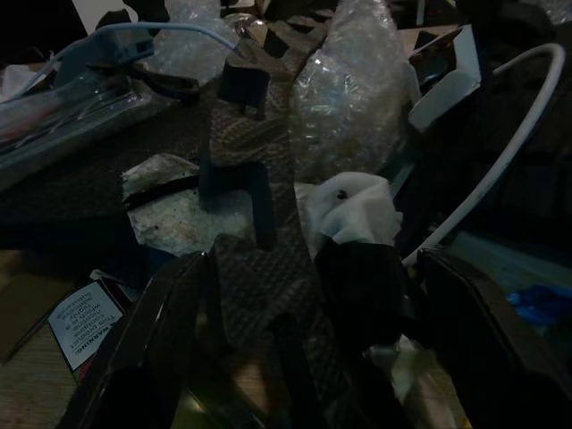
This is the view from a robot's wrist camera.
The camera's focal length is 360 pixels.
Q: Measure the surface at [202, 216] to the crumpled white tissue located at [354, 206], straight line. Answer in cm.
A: 5.5 cm
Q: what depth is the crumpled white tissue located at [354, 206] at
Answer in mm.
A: 107 mm
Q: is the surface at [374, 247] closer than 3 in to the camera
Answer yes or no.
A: no
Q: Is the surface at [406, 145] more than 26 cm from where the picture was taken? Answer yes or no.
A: no
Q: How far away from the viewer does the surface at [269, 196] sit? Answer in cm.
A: 12.3 cm
